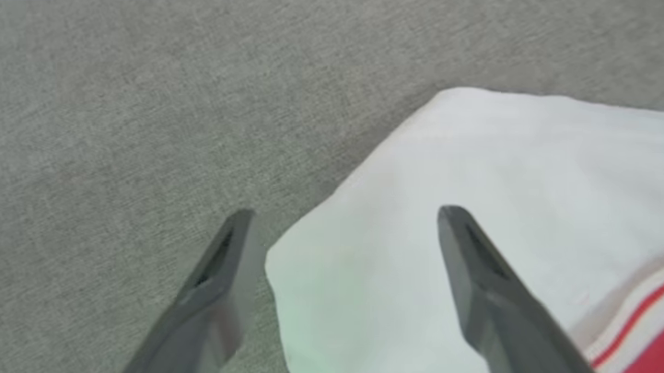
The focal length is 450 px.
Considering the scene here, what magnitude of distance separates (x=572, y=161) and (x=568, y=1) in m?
0.068

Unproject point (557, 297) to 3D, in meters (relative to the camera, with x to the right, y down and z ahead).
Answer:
(0.073, 0.036, 0.146)

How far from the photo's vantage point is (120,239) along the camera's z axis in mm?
168

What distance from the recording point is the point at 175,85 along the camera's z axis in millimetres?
174

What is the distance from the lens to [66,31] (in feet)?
0.591

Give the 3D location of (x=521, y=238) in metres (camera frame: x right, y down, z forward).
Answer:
(0.062, 0.017, 0.147)

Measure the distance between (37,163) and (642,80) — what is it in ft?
0.758

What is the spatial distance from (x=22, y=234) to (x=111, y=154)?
43mm

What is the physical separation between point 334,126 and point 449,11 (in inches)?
2.51

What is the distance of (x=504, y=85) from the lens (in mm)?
165

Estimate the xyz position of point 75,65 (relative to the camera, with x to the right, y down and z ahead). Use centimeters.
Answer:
(-10.1, -4.8, 17.8)

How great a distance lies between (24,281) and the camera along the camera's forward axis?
0.169m

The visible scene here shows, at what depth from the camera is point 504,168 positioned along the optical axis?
147mm

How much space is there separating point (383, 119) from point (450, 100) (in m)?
0.027

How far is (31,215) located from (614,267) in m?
0.206

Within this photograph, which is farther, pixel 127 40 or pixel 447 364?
pixel 127 40

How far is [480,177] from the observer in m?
0.148

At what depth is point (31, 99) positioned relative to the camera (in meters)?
0.178

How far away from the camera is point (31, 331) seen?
16.7 centimetres
